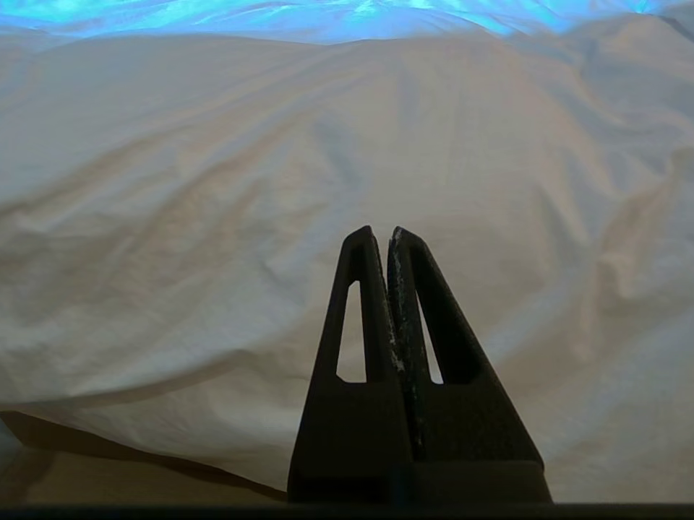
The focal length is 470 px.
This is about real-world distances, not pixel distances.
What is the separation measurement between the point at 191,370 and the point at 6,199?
0.202m

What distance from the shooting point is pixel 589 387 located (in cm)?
35.1

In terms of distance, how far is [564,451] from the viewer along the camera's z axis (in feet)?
1.149

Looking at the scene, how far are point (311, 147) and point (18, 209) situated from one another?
0.241 metres

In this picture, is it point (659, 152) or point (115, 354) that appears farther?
point (115, 354)

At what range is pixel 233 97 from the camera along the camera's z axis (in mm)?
443

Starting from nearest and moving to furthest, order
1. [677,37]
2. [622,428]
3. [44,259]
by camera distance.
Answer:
[622,428], [44,259], [677,37]

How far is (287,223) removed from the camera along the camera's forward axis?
0.365 meters

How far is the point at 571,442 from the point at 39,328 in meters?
0.435

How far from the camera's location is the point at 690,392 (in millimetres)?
335

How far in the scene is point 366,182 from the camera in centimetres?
36.5

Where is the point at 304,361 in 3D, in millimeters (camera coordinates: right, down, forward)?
(-31, 75, 347)

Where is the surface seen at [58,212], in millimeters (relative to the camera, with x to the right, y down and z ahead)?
(-231, -38, 376)

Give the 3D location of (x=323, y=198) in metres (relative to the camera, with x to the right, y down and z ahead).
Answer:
(-0.018, -0.048, 0.365)

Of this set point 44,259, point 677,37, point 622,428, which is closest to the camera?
point 622,428

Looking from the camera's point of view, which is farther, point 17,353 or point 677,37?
point 677,37

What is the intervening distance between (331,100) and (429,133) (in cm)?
9.7

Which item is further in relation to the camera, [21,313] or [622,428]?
[21,313]

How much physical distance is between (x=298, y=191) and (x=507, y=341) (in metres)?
0.196

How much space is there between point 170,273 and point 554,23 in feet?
2.125

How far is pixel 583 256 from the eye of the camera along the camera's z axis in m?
0.340

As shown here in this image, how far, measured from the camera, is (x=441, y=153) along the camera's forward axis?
374mm

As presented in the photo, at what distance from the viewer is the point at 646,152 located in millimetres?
366
